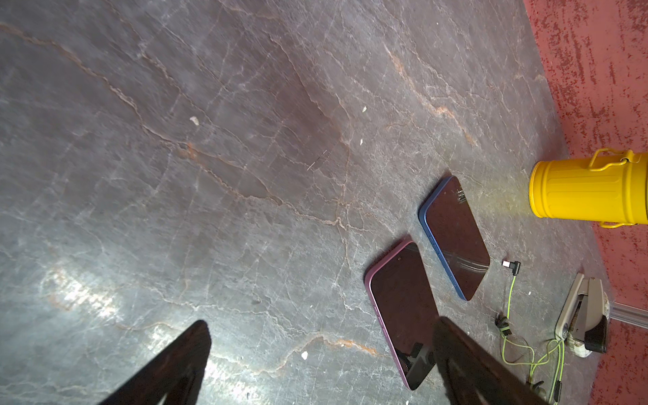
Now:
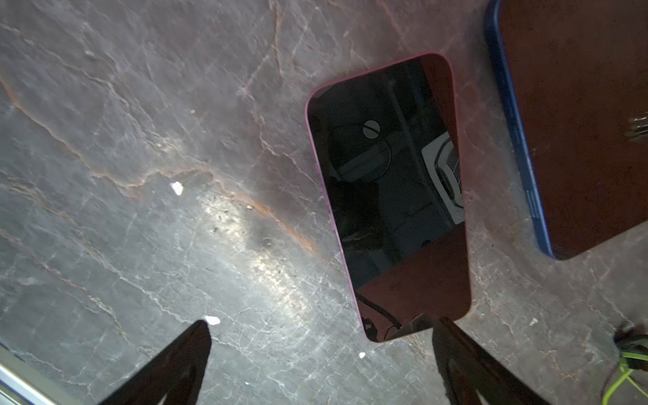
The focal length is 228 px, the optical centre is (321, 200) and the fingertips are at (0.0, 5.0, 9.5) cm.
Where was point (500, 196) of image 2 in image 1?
[440, 282]
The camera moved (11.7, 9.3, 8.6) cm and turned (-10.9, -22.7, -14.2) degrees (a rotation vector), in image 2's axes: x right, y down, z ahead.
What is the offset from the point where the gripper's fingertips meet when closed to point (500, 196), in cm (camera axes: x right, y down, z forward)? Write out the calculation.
Same point in image 1: (440, 282)
Lens distortion: small, but non-square pixels can throw off triangulation
Depth by eye ~ 13.3 cm
Right of the camera = (x - centre x) * depth / focal length = (500 - 321) * 13.3 / 228 = 10.4 cm
Down from the camera = (y - centre y) * depth / focal length = (196 - 200) * 13.3 / 228 = -0.2 cm
From the fingertips = (right, down, depth) - fingertips = (10.4, -0.2, 13.3) - (0.0, 5.0, 9.5) = (10.4, -5.2, 3.8) cm
If I closed now, would that point be between the fingertips? no
